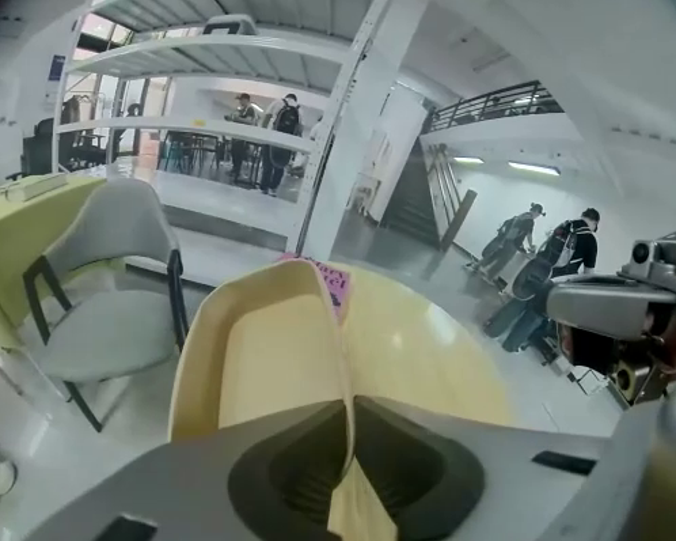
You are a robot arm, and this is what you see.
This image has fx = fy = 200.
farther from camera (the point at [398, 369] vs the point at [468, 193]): The point at [468, 193]
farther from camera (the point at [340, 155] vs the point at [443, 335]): The point at [340, 155]
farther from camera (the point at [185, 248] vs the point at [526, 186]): The point at [526, 186]
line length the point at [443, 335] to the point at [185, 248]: 1.73 meters
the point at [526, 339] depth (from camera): 1.63 meters
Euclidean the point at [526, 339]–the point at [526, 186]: 3.44 meters
